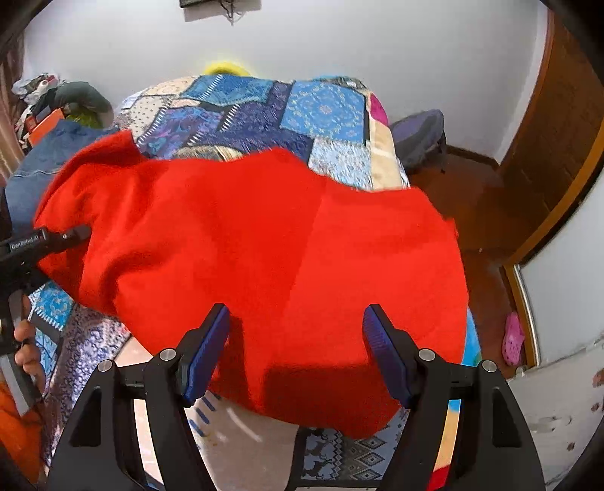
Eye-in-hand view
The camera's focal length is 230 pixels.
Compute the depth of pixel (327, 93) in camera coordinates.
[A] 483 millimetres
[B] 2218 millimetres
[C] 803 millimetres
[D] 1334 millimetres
A
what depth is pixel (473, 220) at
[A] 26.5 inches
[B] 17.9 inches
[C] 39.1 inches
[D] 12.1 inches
C
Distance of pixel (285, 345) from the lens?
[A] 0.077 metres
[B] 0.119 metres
B
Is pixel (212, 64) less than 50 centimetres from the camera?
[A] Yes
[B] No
B
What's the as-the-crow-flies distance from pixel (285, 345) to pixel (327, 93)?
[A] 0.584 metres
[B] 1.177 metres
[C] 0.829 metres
A
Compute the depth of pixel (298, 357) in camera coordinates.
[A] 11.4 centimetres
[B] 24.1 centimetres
A
